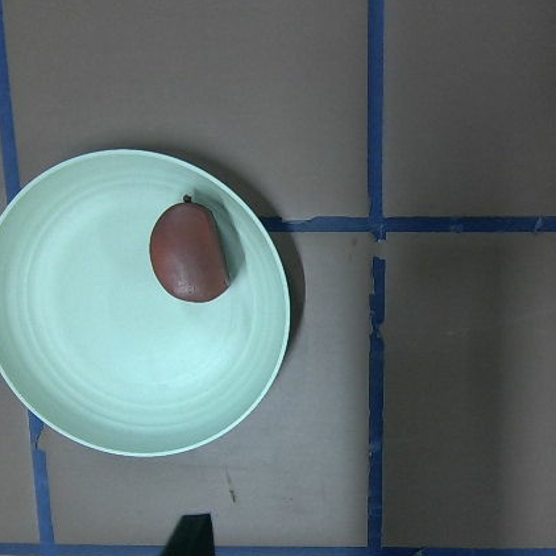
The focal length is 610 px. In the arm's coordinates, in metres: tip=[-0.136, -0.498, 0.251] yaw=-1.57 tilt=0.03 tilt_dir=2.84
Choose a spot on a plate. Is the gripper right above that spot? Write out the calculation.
Plate: pixel (139, 372)
Going straight down, the gripper lands at: (372, 340)
Offset right in the picture ≈ -0.162 m
Offset up in the picture ≈ -0.018 m
Picture right, in the arm's axes = (cos(yaw), sin(yaw)) = (cos(-1.57), sin(-1.57)) = (0.001, -1.000)
Picture up, in the arm's axes = (-sin(yaw), cos(yaw)) = (1.000, 0.001)
Move = offset right * picture right + offset up * picture up = -0.162 * (0.001, -1.000) + (-0.018) * (1.000, 0.001) = (-0.018, 0.162) m
New position = tip + move = (-0.136, -0.498) + (-0.018, 0.162) = (-0.154, -0.336) m
Length of the move = sqrt((-0.018)^2 + 0.162^2) = 0.163 m
Lined up (within 0.02 m)? 0.163 >= 0.02, so no
